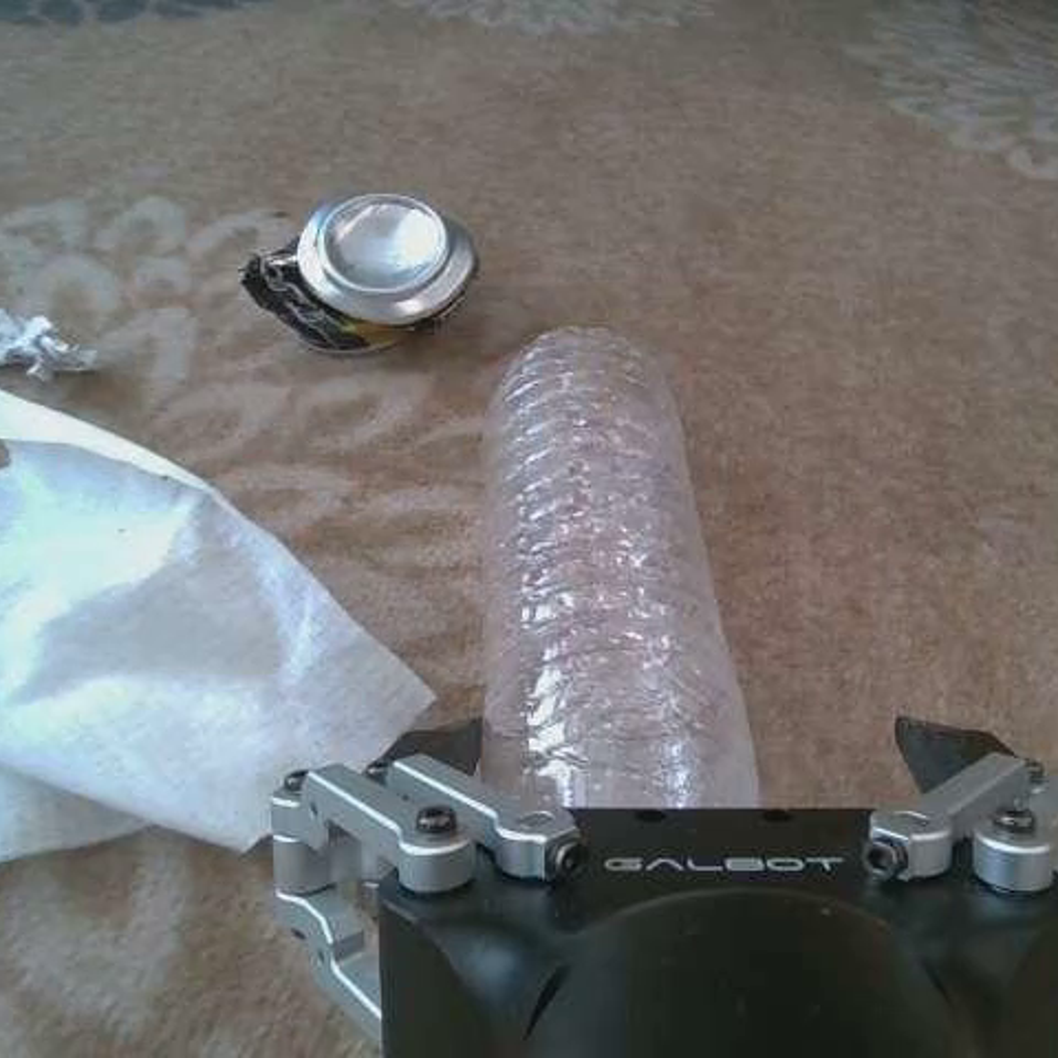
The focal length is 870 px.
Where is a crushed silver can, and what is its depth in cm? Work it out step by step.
Pixel: (380, 265)
Edge pixels: (293, 328), (445, 216)
Apparent size = √((445 − 293)² + (328 − 216)²) = 189 px
True size ≈ 7.3 cm
Depth = focal length × true size / apparent size = 870 × 7.3 / 189 = 33.6 cm
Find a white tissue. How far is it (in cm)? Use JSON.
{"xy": [155, 662], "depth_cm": 22.2}
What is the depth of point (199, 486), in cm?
23.4
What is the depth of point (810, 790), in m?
0.237
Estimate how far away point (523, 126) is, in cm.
50.0
